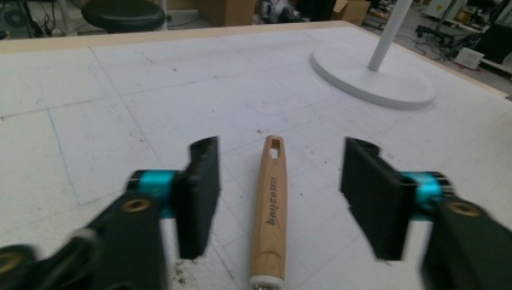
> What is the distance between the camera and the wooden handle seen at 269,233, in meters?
Roughly 0.170 meters.
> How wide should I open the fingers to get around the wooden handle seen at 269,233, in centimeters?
Roughly 2.1 centimeters.
